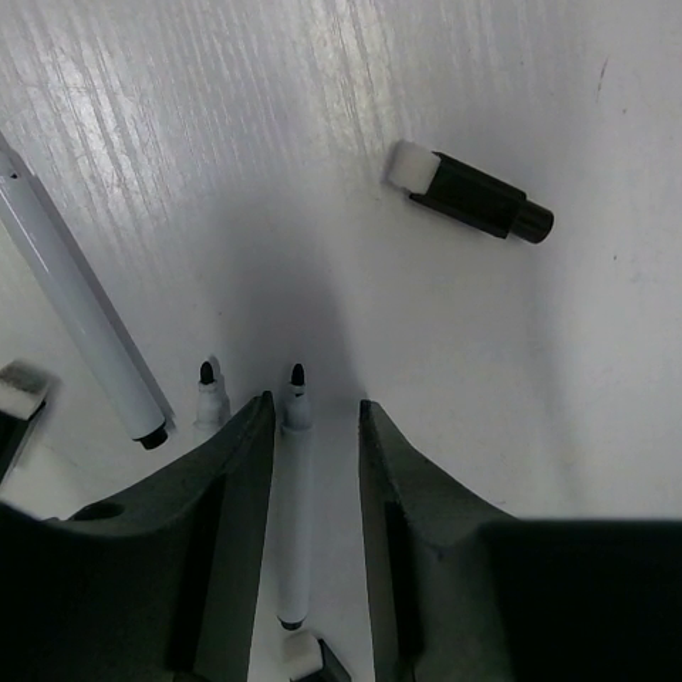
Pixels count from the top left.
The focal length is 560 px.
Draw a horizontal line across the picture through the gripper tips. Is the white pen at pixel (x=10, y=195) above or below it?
above

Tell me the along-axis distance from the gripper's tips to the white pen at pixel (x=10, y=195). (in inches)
0.7 in

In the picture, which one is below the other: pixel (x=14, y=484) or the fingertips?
pixel (x=14, y=484)

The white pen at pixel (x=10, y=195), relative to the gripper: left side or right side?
left

